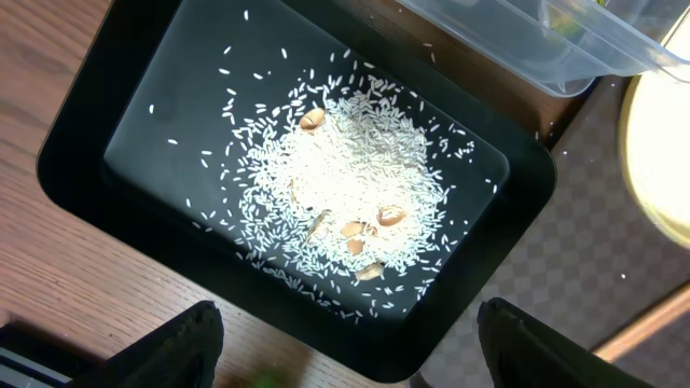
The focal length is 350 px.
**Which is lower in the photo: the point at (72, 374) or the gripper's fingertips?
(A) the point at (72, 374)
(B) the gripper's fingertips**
A

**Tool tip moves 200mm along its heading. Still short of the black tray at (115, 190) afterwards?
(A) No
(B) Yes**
A

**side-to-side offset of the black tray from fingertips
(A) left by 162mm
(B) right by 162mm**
A

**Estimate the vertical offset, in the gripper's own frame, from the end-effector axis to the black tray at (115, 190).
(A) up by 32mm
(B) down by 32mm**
B

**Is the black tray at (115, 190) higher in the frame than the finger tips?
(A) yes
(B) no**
A

